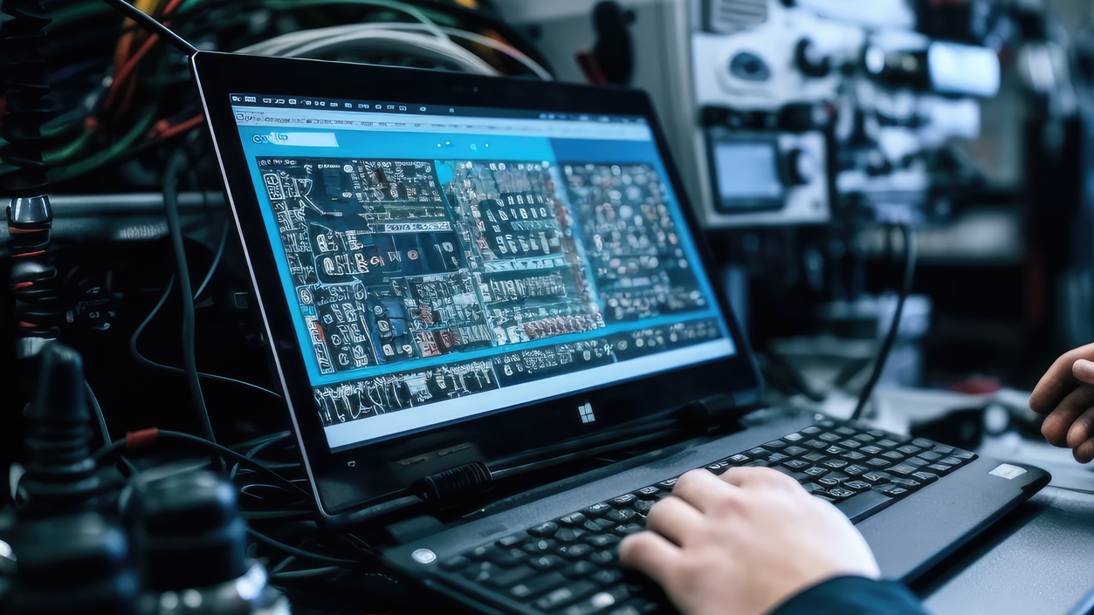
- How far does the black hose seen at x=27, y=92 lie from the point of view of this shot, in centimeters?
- ~50.3 cm
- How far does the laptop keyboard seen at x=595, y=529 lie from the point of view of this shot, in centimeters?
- ~45.2 cm
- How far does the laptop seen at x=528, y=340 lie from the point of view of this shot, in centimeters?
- ~56.4 cm
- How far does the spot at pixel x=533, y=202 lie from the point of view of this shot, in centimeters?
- ~59.7 cm
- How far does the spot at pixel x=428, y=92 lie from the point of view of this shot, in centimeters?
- ~56.8 cm
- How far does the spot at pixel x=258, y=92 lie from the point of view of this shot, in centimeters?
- ~50.2 cm
